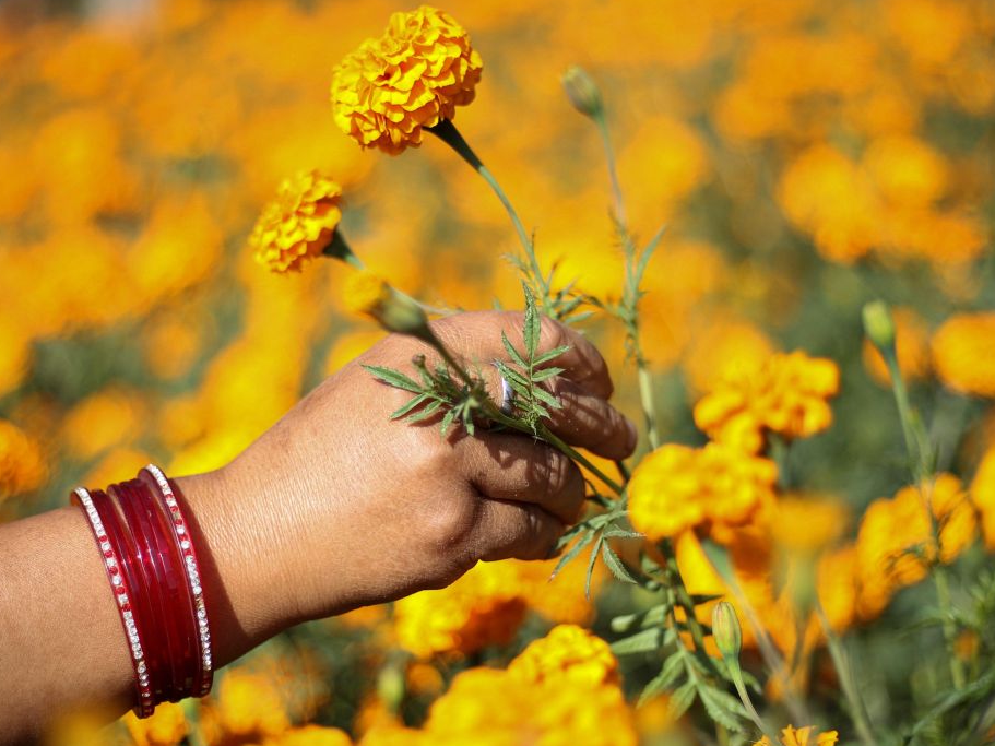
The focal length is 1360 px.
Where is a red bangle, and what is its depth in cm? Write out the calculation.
Pixel: (189, 571)
Endpoints: (153, 465), (212, 683)
Apparent size = sqrt((212 - 153)^2 + (683 - 465)^2) = 226 px
Physical size: about 6.6 cm
Depth = focal length * physical size / apparent size = 1360 * 6.6 / 226 = 39.7 cm
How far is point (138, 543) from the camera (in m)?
0.397
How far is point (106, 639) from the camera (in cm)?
39.1
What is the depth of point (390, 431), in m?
0.389
